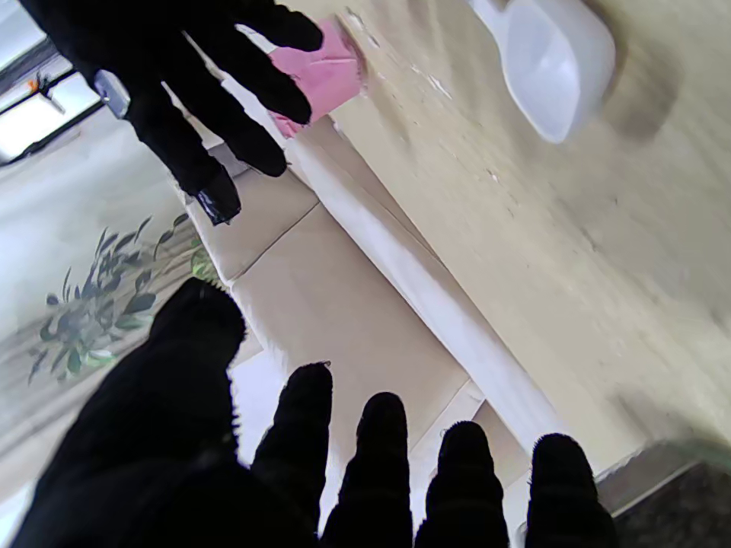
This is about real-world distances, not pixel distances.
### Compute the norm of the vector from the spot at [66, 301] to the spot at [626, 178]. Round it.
84 cm

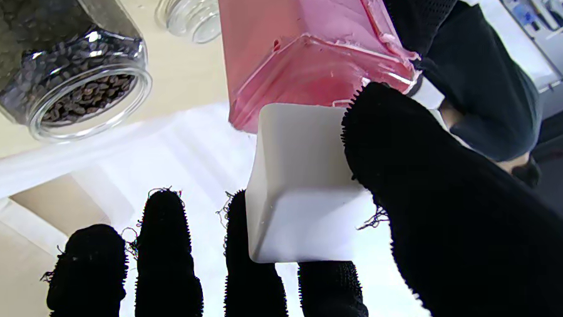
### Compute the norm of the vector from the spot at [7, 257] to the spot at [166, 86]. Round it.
37 cm

